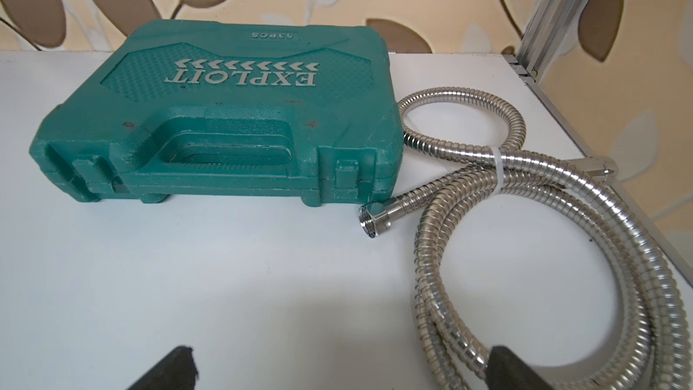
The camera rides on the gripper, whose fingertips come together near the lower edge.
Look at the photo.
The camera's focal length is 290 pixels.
how far is the coiled metal hose at (549, 196) away from the gripper tips
I need it in meters. Roughly is fine. Number only. 0.22
alignment move for the green case at (233, 124)? I need it in meters. Roughly is fine. left: 0.08; up: 0.04
how far ahead along the gripper direction is the green case at (233, 124)
I need it in meters. Roughly is fine. Number only. 0.16
